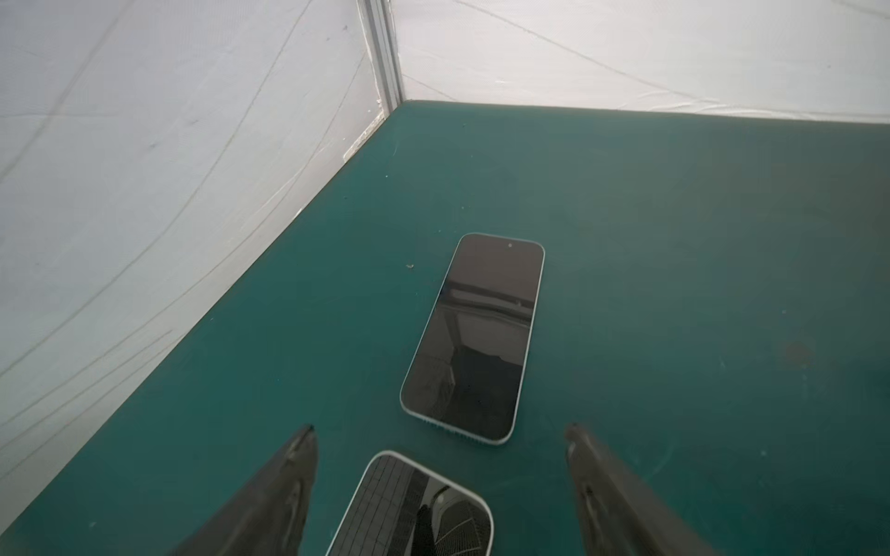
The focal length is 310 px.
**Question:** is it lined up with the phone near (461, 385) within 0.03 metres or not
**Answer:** No.

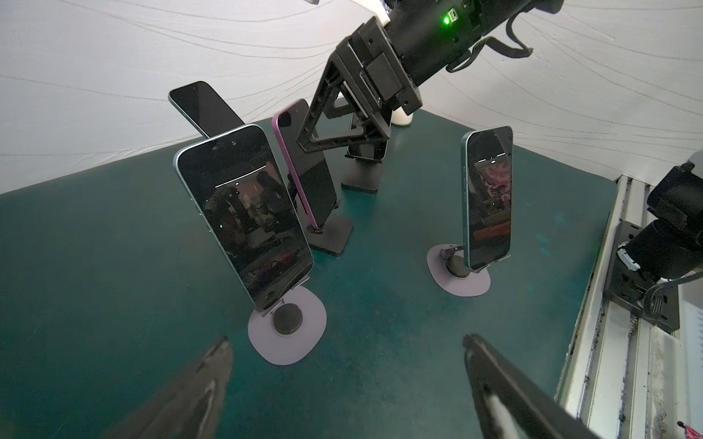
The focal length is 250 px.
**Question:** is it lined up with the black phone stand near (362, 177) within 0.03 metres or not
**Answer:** No.

